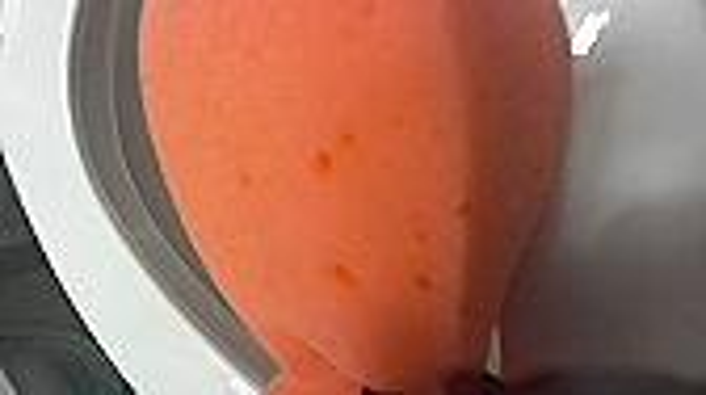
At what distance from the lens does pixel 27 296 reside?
80.2 cm

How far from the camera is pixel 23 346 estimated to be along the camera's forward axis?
714 millimetres

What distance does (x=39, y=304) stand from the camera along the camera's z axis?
805 mm

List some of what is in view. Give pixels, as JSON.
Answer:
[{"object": "sponge", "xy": [359, 191]}]
